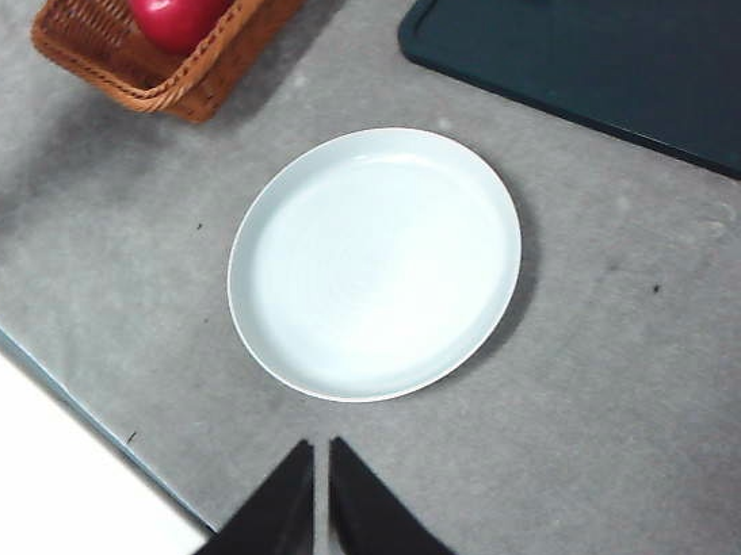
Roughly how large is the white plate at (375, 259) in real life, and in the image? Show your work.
True size: about 18.4 cm
Edge pixels: (267, 370), (479, 159)
Size in pixels = sqrt((479 - 267)^2 + (370 - 159)^2) = 299 px
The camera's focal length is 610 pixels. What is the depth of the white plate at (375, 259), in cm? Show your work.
Depth = focal length * true size / size in pixels = 610 * 18.4 / 299 = 37.5 cm
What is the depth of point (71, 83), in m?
0.562
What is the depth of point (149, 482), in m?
0.394
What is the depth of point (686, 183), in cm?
34.6
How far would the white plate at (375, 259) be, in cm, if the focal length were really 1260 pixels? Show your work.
Depth = focal length * true size / size in pixels = 1260 * 18.4 / 299 = 77.5 cm
